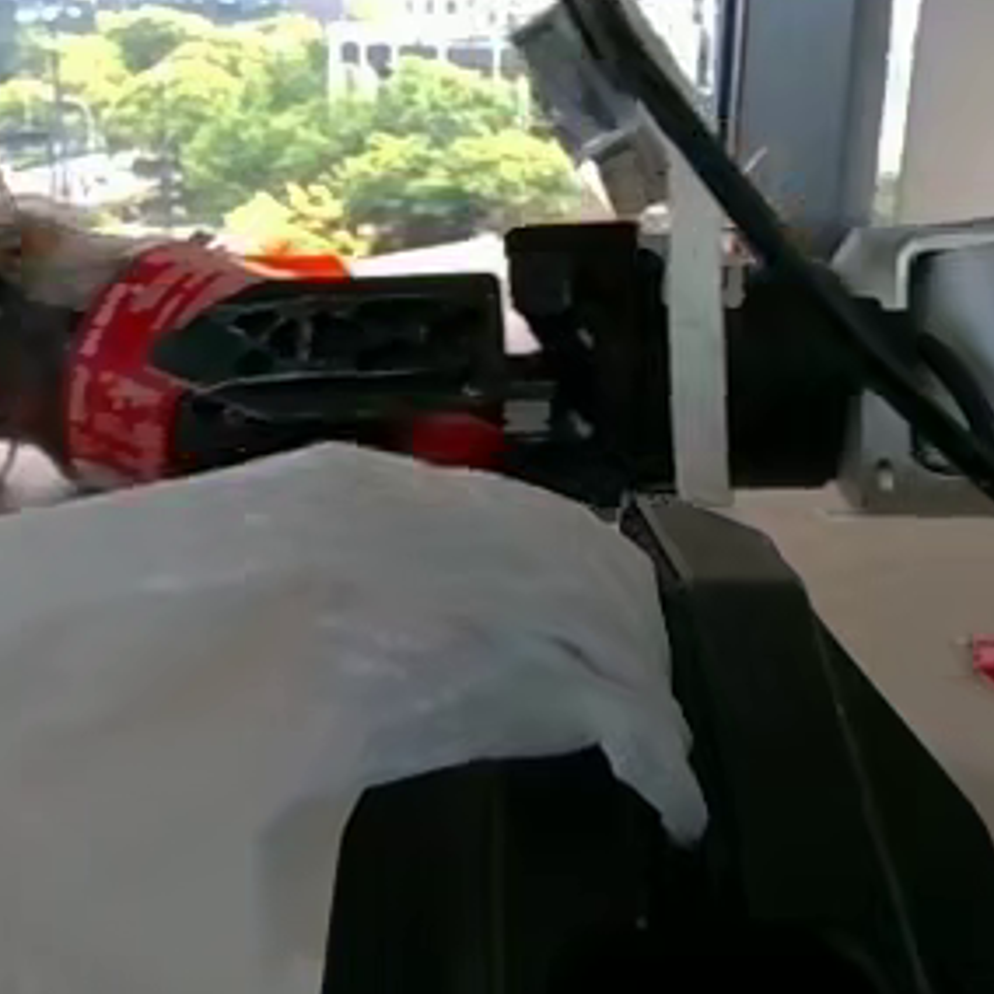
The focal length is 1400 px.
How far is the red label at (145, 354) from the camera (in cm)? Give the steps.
True span ≈ 5.4 cm
Edge pixels: (91, 474), (195, 245)
Span in the image = sqrt((195 - 91)^2 + (474 - 245)^2) = 252 px
Depth = focal length * true span / span in the image = 1400 * 5.4 / 252 = 30.0 cm
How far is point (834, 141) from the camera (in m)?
1.154
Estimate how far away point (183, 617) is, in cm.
7.9
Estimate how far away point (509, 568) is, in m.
0.073
